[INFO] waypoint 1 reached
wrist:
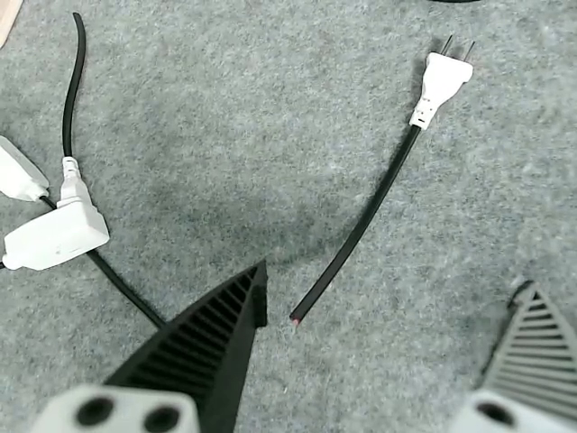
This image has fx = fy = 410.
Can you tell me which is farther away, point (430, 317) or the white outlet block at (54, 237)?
the white outlet block at (54, 237)
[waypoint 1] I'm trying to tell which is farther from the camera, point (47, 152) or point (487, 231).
point (47, 152)
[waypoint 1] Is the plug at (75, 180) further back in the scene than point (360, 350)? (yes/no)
yes
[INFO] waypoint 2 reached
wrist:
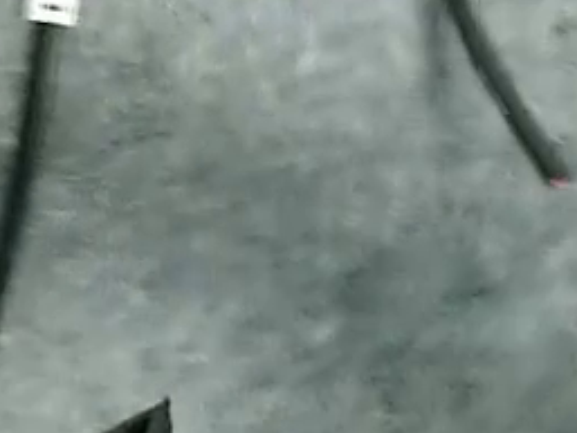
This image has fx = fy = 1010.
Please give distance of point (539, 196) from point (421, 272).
2.9 centimetres
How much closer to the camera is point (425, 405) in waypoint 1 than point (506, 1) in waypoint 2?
3.1 centimetres
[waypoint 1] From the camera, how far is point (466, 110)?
21.5 centimetres
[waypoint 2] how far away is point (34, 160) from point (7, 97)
1.5 centimetres
